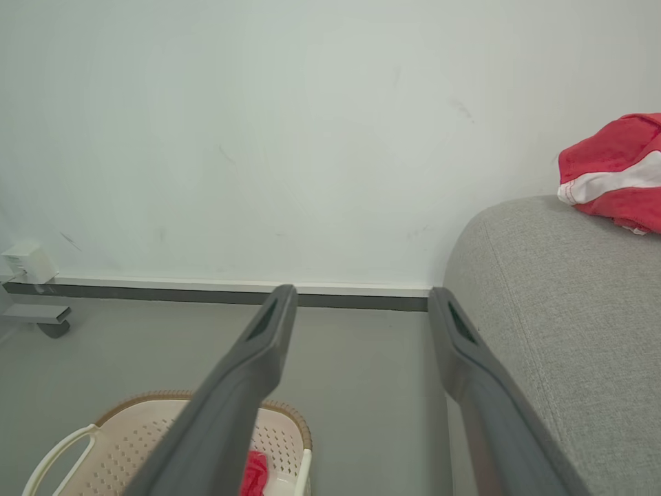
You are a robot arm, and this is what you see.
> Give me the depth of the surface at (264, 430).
44.9cm.
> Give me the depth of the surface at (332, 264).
75.2cm.
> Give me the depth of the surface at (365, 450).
50.8cm.
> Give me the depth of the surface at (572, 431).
18.2cm.
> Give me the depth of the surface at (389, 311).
78.1cm.
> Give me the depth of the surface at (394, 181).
62.5cm.
